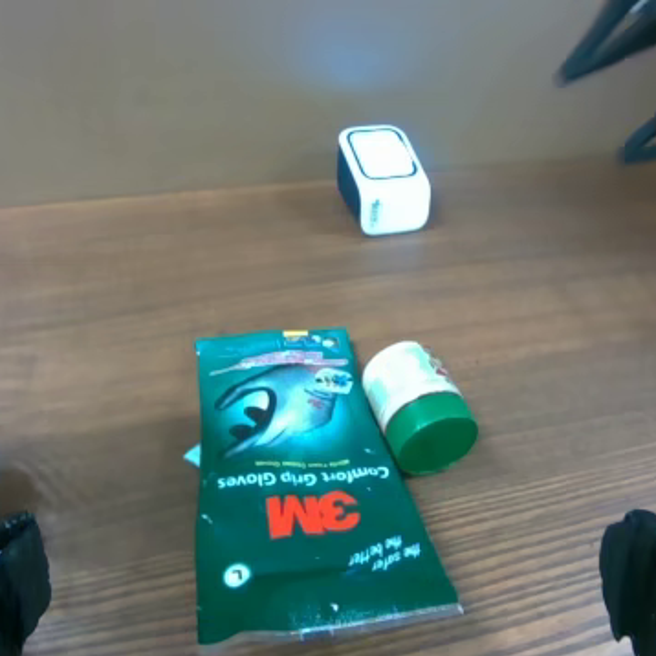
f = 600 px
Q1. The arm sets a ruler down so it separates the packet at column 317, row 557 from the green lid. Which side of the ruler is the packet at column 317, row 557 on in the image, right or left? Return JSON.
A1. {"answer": "left"}

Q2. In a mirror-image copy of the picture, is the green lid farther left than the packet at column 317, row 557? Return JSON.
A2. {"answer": "yes"}

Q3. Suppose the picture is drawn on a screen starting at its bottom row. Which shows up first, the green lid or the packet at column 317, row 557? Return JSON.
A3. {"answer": "the packet"}

